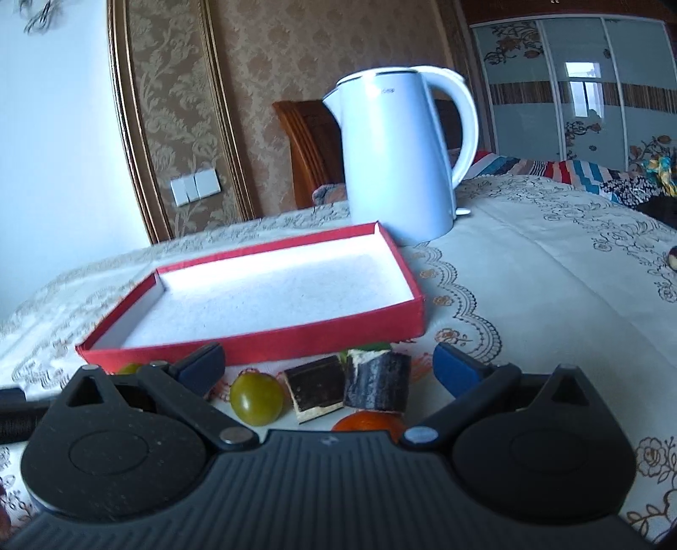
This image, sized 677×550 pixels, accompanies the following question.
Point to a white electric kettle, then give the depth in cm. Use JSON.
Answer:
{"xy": [398, 152], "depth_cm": 36.6}

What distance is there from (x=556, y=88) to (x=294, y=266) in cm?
348.0

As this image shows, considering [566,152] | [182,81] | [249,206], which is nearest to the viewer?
[182,81]

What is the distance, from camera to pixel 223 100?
3.312 feet

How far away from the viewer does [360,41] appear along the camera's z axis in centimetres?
146.5

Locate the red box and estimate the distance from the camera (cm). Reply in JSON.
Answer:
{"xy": [254, 343], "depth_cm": 21.6}

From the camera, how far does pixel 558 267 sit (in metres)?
0.257

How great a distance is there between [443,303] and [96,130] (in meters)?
1.115

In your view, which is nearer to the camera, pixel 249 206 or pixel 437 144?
pixel 437 144

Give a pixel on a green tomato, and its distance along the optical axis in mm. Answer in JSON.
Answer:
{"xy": [256, 398], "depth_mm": 168}

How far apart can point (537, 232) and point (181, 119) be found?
1.080 meters

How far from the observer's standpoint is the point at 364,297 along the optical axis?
0.946 feet

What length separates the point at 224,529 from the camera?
3.2 centimetres

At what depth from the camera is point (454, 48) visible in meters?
2.137

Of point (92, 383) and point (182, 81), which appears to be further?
point (182, 81)

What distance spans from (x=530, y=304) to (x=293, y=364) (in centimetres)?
19.8

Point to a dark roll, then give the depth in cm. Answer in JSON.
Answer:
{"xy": [377, 381], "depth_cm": 14.0}

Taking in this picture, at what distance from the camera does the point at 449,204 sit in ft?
1.328

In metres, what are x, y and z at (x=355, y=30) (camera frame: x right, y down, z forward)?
(0.154, -1.353, 1.427)

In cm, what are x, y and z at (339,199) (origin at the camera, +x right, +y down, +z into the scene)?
(4.3, -25.0, 113.5)

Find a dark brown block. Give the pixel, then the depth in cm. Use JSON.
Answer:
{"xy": [315, 394], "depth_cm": 16.3}

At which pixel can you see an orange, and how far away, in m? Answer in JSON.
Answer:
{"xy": [368, 421], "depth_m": 0.129}

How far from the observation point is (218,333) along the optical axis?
283 mm
